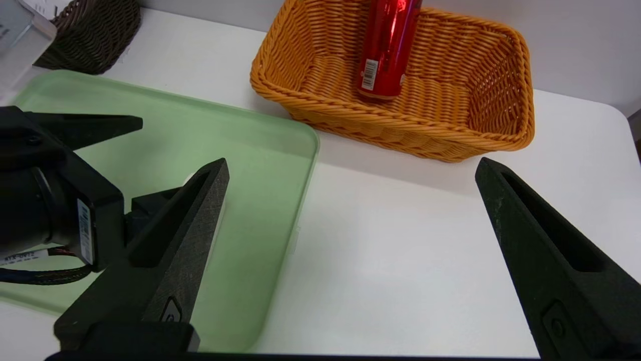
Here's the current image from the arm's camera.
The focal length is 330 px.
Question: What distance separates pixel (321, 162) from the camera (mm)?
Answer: 392 millimetres

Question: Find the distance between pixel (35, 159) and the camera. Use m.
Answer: 0.16 metres

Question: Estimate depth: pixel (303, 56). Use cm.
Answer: 44 centimetres

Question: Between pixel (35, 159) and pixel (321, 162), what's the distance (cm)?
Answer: 27 centimetres

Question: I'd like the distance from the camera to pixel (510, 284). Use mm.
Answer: 332 millimetres

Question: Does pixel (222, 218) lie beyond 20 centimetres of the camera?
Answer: yes

